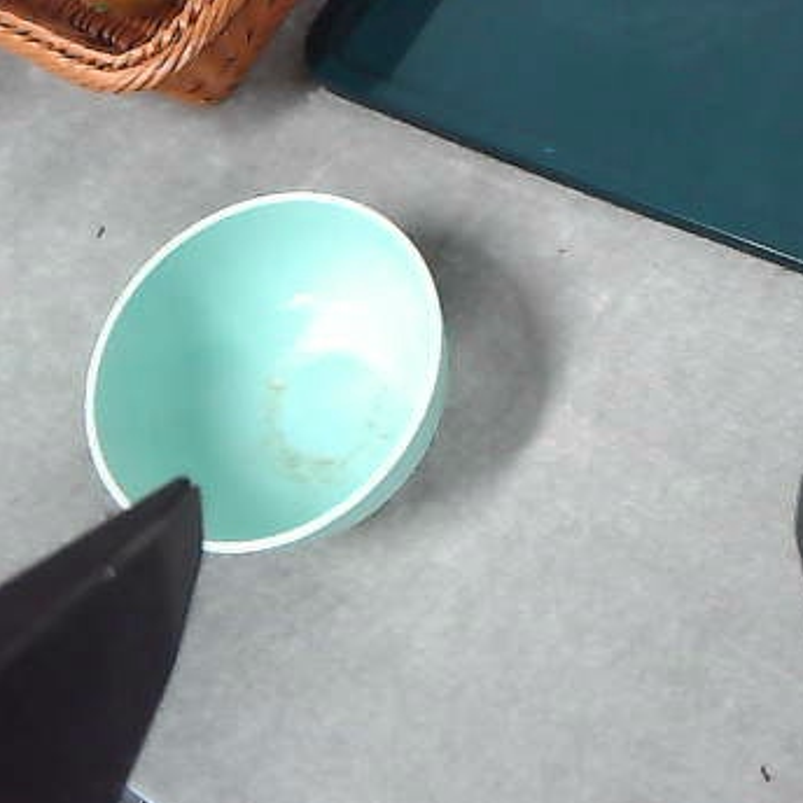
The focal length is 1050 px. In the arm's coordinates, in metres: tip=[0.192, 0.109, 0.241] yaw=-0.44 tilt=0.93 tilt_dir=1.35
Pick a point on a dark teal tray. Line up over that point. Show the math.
Dark teal tray: pixel (692, 26)
Spot straight below the gripper: (709, 728)
Error right in the picture ≈ 0.019 m
Error up in the picture ≈ 0.251 m
Picture right, in the arm's axes = (cos(yaw), sin(yaw)) = (cos(-0.44), sin(-0.44)) = (0.905, -0.426)
Picture up, in the arm's axes = (-sin(yaw), cos(yaw)) = (0.426, 0.905)
Move = error right × picture right + error up × picture up = 0.019 × (0.905, -0.426) + 0.251 × (0.426, 0.905) = (0.124, 0.219) m
New position = tip + move = (0.192, 0.109) + (0.124, 0.219) = (0.316, 0.328) m
Distance to move = √(0.124² + 0.219²) = 0.252 m
Already lined up (within 0.02 m)? 0.252 ≥ 0.02, so no
